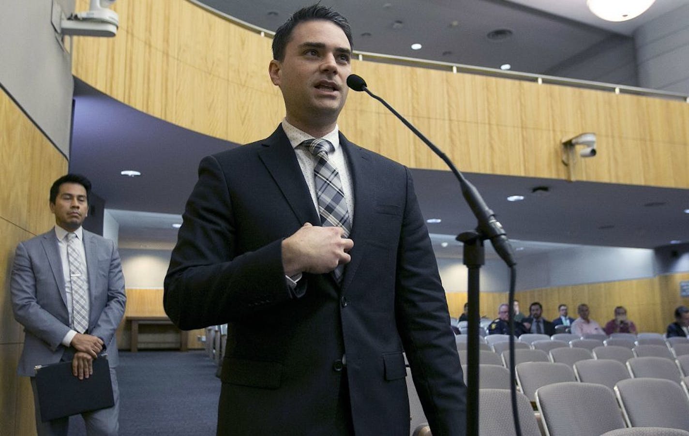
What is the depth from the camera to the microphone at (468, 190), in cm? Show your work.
Opposite edges: (348, 75), (516, 263)
Real span across the view ~ 37.8 cm
Span in the image = sqrt((516 - 348)**2 + (263 - 75)**2) = 252 px
Focal length ~ 650 px
Depth = focal length * real span / span in the image = 650 * 37.8 / 252 = 97.5 cm
